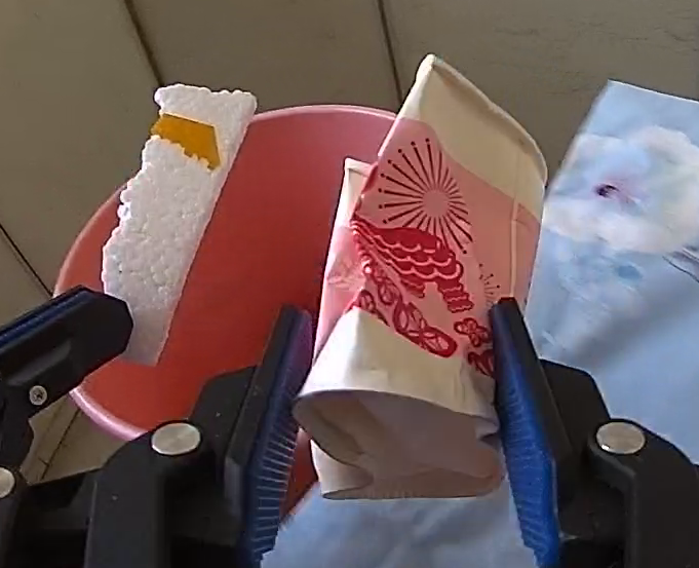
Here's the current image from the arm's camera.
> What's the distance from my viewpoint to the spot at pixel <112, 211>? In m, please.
0.347 m.
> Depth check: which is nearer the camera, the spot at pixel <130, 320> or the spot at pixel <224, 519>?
The spot at pixel <224, 519>.
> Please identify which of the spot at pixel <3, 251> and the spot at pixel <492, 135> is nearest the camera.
The spot at pixel <492, 135>.
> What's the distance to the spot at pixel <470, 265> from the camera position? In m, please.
0.124 m.
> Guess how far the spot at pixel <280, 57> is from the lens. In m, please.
0.825 m.
